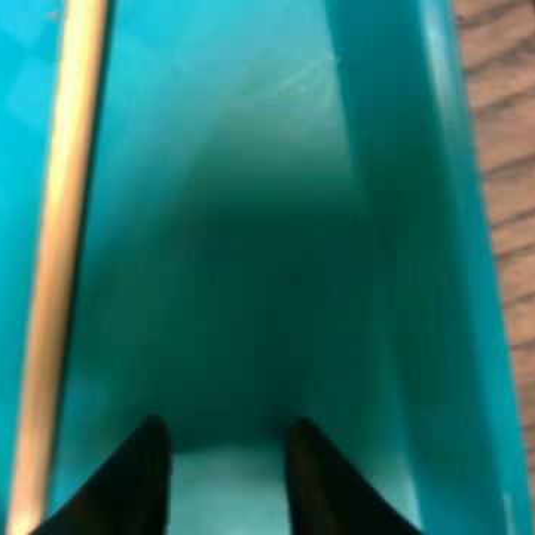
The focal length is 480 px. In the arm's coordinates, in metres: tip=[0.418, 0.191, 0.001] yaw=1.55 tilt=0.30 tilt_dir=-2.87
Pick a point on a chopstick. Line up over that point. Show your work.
Chopstick: at (61, 223)
Where the gripper would land: (227, 427)
Offset right in the image ≈ -0.033 m
Offset up in the image ≈ 0.042 m
Image right, in the arm's axes = (cos(yaw), sin(yaw)) = (cos(1.55), sin(1.55)) = (0.021, 1.000)
Image up, in the arm's axes = (-sin(yaw), cos(yaw)) = (-1.000, 0.021)
Move = offset right × image right + offset up × image up = -0.033 × (0.021, 1.000) + 0.042 × (-1.000, 0.021) = (-0.043, -0.032) m
New position = tip + move = (0.418, 0.191) + (-0.043, -0.032) = (0.375, 0.159) m
Length of the move = √((-0.043)² + (-0.032)²) = 0.054 m
Already lined up (within 0.02 m)? 0.054 ≥ 0.02, so no
